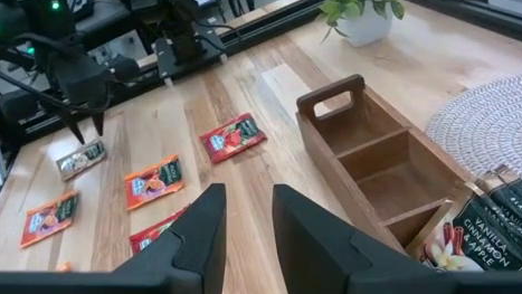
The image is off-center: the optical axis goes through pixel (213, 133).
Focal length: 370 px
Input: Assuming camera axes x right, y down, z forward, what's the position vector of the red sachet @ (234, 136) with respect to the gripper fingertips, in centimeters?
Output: (1.4, -1.5, 34.8)
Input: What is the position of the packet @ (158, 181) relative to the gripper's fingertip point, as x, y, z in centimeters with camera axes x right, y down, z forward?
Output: (-8.0, 3.9, 33.4)
